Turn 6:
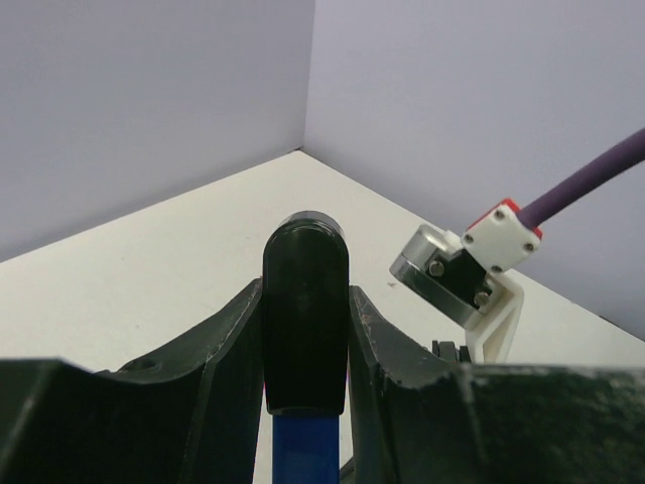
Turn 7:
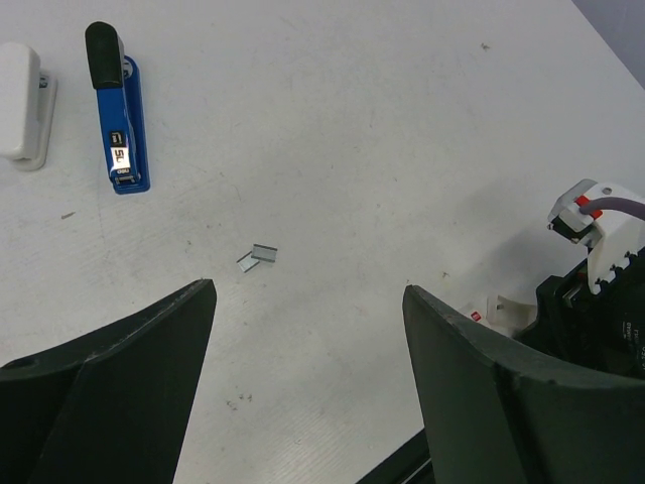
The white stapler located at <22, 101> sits 34.0 cm from the camera.
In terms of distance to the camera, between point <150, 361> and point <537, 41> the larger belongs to point <537, 41>.
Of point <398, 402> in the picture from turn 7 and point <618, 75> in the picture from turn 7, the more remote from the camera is point <618, 75> in the picture from turn 7.
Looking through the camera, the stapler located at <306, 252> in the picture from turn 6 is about 12.2 cm away.
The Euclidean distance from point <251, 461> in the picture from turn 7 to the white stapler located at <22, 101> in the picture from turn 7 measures 37.0 cm.
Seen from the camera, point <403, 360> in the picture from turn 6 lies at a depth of 7.7 cm.
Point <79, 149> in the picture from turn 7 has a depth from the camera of 38.1 cm.
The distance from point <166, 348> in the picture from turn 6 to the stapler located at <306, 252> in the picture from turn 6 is 5.1 cm.
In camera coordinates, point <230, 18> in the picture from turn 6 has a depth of 60.7 cm.
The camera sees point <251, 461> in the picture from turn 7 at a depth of 34.0 cm.
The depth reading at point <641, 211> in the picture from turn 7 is 27.3 cm.
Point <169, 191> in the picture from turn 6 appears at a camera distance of 68.7 cm.
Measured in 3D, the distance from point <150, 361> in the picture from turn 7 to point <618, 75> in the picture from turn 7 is 68.8 cm.
